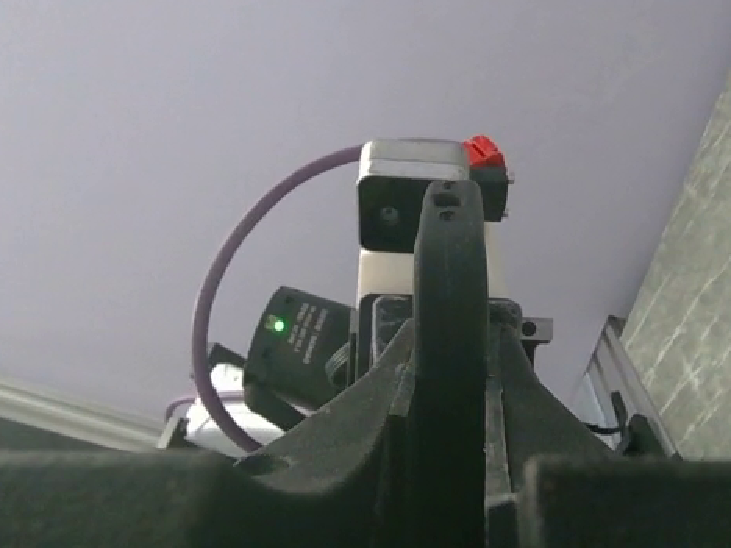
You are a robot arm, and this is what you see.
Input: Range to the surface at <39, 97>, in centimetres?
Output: 78.0 centimetres
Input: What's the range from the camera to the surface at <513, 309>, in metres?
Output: 0.246 metres
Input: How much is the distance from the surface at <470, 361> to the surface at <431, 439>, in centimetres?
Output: 1.4 centimetres
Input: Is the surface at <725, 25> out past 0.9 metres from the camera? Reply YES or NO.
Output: NO
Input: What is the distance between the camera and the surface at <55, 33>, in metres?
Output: 0.758 metres
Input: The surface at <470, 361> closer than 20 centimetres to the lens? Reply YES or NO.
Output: YES
